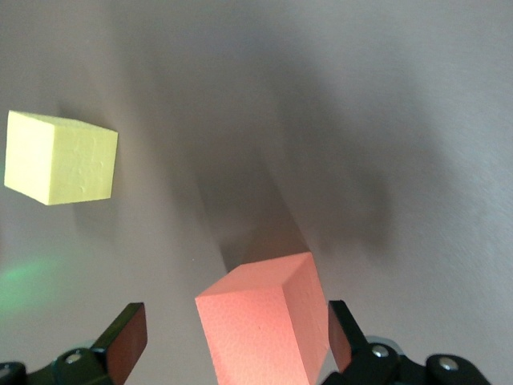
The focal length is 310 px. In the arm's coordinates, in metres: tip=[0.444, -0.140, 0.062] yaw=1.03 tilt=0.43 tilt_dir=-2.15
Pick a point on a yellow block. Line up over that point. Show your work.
Yellow block: pixel (61, 157)
Spot straight below the gripper: (245, 299)
Error right in the image ~ -0.166 m
Error up in the image ~ 0.081 m
Image right, in the arm's axes = (cos(yaw), sin(yaw)) = (cos(1.03), sin(1.03)) = (0.515, 0.857)
Image up, in the arm's axes = (-sin(yaw), cos(yaw)) = (-0.857, 0.515)
Move = error right * image right + error up * image up = -0.166 * (0.515, 0.857) + 0.081 * (-0.857, 0.515) = (-0.155, -0.101) m
Target = tip + move = (0.444, -0.140) + (-0.155, -0.101) = (0.289, -0.241) m
Length of the move = sqrt((-0.155)**2 + (-0.101)**2) = 0.185 m
Lined up before moving (within 0.02 m)? 0.185 >= 0.02, so no
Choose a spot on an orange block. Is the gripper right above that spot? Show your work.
Orange block: pixel (266, 329)
Spot straight below the gripper: (245, 299)
Error right in the image ~ 0.011 m
Error up in the image ~ -0.015 m
Image right, in the arm's axes = (cos(yaw), sin(yaw)) = (cos(1.03), sin(1.03)) = (0.515, 0.857)
Image up, in the arm's axes = (-sin(yaw), cos(yaw)) = (-0.857, 0.515)
Move = error right * image right + error up * image up = 0.011 * (0.515, 0.857) + (-0.015) * (-0.857, 0.515) = (0.019, 0.002) m
Target = tip + move = (0.444, -0.140) + (0.019, 0.002) = (0.463, -0.138) m
Length of the move = sqrt(0.019**2 + 0.002**2) = 0.019 m
Lined up (within 0.02 m)? 0.019 < 0.02, so yes
